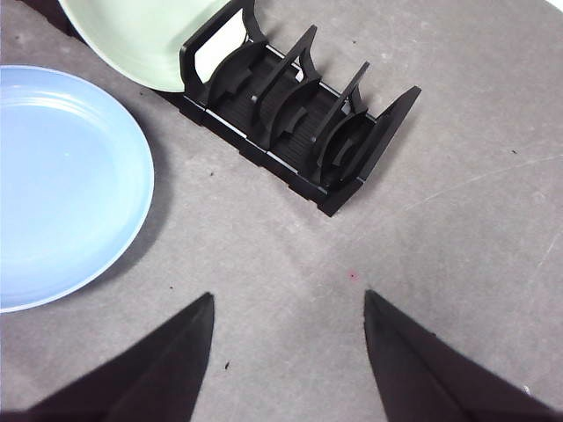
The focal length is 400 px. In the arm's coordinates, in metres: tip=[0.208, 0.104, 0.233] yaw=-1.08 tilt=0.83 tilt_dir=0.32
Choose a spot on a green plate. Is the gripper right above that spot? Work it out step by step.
Green plate: at (139, 35)
Going straight down, the gripper lands at: (235, 361)
Error right in the picture ≈ -0.104 m
Error up in the picture ≈ 0.249 m
Picture right, in the arm's axes = (cos(yaw), sin(yaw)) = (cos(-1.08), sin(-1.08)) = (0.471, -0.882)
Picture up, in the arm's axes = (-sin(yaw), cos(yaw)) = (0.882, 0.471)
Move = error right × picture right + error up × picture up = -0.104 × (0.471, -0.882) + 0.249 × (0.882, 0.471) = (0.171, 0.209) m
Target = tip + move = (0.208, 0.104) + (0.171, 0.209) = (0.379, 0.313) m
Length of the move = √(0.171² + 0.209²) = 0.270 m
Lined up (within 0.02 m)? 0.270 ≥ 0.02, so no
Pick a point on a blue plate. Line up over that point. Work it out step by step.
Blue plate: at (76, 162)
Going straight down, the gripper lands at: (235, 361)
Error right in the picture ≈ -0.143 m
Error up in the picture ≈ 0.150 m
Picture right, in the arm's axes = (cos(yaw), sin(yaw)) = (cos(-1.08), sin(-1.08)) = (0.471, -0.882)
Picture up, in the arm's axes = (-sin(yaw), cos(yaw)) = (0.882, 0.471)
Move = error right × picture right + error up × picture up = -0.143 × (0.471, -0.882) + 0.150 × (0.882, 0.471) = (0.065, 0.197) m
Target = tip + move = (0.208, 0.104) + (0.065, 0.197) = (0.273, 0.301) m
Length of the move = √(0.065² + 0.197²) = 0.207 m
Lined up to begin with (within 0.02 m)? 0.207 ≥ 0.02, so no
